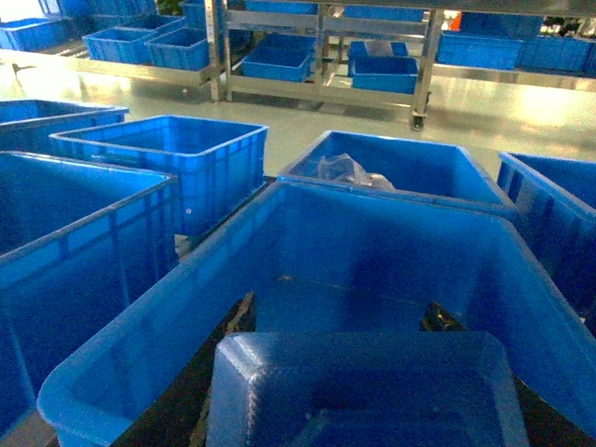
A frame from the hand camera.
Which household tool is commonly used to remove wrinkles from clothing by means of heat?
An iron
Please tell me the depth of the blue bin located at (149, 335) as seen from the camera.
~262 mm.
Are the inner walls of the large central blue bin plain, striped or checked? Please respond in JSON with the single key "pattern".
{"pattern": "plain"}
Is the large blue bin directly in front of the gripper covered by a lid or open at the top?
Open at the top
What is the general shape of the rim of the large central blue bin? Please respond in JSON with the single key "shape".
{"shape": "rectangular"}
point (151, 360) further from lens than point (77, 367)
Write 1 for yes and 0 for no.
1
